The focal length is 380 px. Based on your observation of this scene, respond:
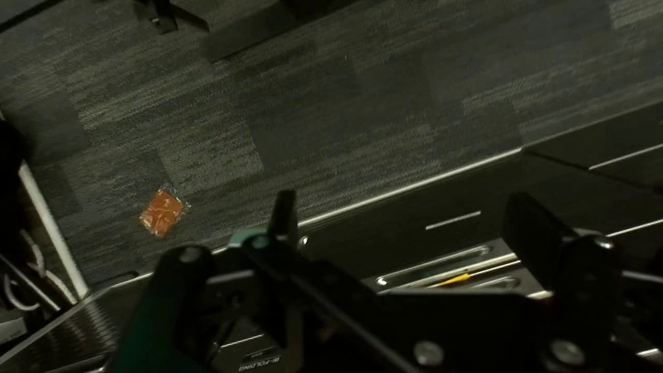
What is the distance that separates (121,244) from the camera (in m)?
1.308

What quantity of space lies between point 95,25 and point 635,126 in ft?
4.816

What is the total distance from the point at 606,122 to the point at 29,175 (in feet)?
5.662

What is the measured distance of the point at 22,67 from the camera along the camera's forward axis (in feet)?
4.009

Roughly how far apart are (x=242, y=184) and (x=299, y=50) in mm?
449

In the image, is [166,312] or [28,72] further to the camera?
[28,72]

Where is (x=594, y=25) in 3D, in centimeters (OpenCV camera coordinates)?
(68.7, -42.9, 100.0)

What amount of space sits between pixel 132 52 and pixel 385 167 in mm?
849

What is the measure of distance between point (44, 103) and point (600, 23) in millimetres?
1664

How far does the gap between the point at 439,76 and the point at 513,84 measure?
0.204m

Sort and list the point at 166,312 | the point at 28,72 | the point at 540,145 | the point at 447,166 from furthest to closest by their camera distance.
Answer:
1. the point at 28,72
2. the point at 447,166
3. the point at 540,145
4. the point at 166,312

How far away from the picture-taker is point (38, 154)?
127.1 centimetres

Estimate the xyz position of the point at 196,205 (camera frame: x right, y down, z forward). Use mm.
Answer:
(-453, 57, 1254)

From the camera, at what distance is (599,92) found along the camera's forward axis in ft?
3.406

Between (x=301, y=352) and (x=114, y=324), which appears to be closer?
(x=301, y=352)

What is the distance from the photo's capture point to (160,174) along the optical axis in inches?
48.89

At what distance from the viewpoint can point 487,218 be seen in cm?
59.5

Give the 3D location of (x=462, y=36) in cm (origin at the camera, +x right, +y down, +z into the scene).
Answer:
(35.5, -41.8, 104.5)

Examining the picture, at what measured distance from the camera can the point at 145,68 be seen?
117.3 cm

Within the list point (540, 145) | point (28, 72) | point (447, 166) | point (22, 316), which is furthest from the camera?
point (22, 316)

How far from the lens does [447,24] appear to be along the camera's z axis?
104.1 centimetres

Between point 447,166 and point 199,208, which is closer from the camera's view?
point 447,166

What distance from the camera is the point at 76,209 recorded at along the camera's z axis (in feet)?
4.248
